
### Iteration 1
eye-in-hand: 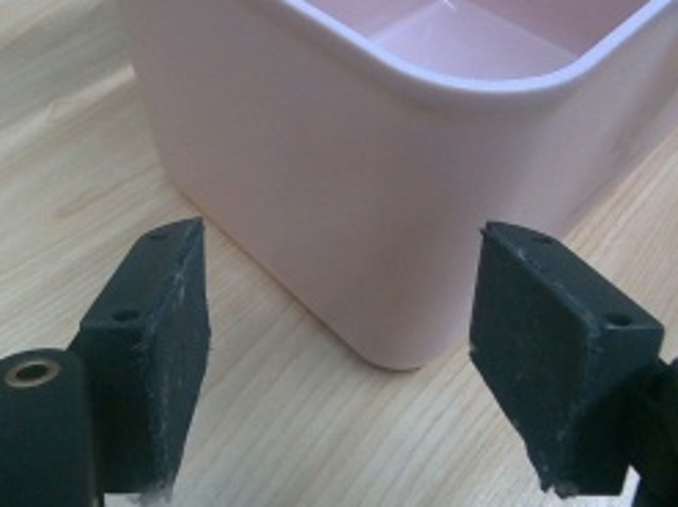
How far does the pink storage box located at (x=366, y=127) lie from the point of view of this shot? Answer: roughly 112 mm
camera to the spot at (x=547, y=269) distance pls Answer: roughly 90 mm

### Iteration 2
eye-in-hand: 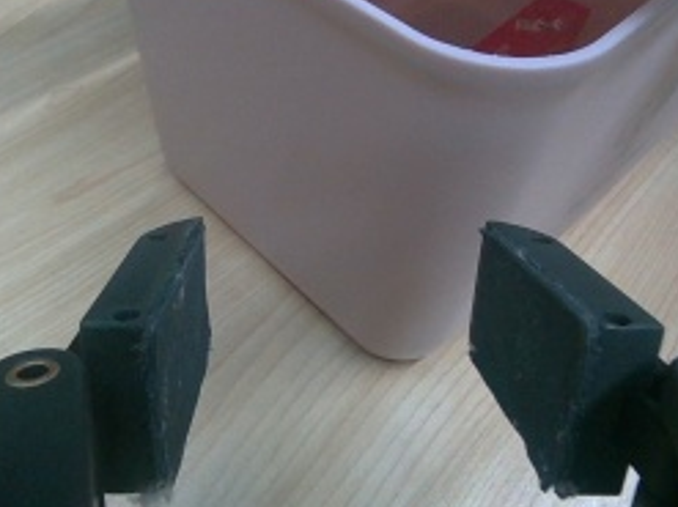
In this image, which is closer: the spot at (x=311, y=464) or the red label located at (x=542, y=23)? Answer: the spot at (x=311, y=464)
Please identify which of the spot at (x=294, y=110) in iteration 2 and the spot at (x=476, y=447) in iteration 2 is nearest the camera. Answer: the spot at (x=294, y=110) in iteration 2
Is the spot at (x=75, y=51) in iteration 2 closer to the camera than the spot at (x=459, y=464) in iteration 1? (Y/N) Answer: N
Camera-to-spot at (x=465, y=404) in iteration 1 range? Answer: roughly 206 mm
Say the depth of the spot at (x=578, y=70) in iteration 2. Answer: roughly 116 mm
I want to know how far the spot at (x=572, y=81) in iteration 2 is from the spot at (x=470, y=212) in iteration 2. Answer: roughly 38 mm
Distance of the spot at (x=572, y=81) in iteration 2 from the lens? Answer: roughly 118 mm
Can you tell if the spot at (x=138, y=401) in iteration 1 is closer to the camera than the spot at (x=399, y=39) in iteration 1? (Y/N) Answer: Y
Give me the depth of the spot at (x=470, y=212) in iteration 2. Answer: roughly 145 mm
